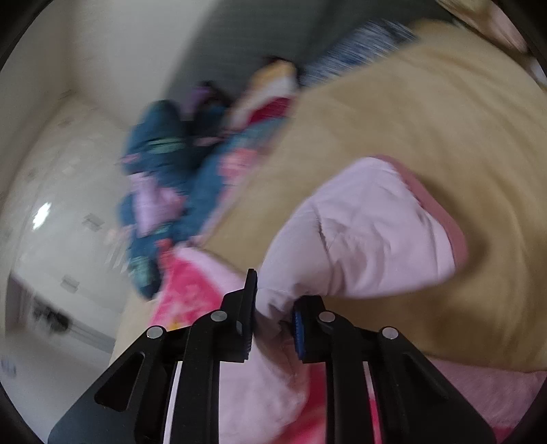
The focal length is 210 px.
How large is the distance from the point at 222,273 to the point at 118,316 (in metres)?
2.530

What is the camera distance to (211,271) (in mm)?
375

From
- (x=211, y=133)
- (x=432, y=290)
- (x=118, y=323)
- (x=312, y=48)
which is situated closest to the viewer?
(x=432, y=290)

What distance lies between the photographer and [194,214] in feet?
1.880

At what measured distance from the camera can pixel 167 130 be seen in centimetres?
66.4

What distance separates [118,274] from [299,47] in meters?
2.653

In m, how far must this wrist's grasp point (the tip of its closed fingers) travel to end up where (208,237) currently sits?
0.412

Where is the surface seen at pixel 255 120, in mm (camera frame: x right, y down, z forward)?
(-54, -342, 633)

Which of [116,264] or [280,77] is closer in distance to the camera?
[280,77]

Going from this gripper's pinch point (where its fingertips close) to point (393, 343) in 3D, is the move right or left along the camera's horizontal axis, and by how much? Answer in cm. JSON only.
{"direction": "right", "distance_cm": 4.2}

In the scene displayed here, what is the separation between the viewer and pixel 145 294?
60.2cm

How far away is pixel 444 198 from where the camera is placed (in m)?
0.135

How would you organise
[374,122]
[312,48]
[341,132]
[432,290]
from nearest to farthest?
[432,290]
[374,122]
[341,132]
[312,48]

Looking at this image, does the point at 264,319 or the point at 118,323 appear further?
the point at 118,323

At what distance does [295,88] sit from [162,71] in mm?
1318

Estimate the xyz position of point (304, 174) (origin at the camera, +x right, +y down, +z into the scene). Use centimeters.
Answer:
(5.2, -8.0, 32.9)

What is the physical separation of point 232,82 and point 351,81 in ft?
2.506

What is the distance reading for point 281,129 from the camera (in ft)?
1.660

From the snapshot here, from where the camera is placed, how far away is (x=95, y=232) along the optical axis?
1778 mm

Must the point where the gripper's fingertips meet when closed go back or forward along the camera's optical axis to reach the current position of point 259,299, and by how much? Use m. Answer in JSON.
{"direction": "back", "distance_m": 0.039}

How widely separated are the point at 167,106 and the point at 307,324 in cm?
90.8

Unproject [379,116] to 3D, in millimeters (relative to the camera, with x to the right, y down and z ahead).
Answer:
(157, -157, 248)

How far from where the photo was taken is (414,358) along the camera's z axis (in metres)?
0.047

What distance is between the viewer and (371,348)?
6.1 cm

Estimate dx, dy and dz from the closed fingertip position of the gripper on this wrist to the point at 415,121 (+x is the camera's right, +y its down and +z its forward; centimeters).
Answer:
(17.7, -16.4, 6.3)

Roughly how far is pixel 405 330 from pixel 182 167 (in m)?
0.763
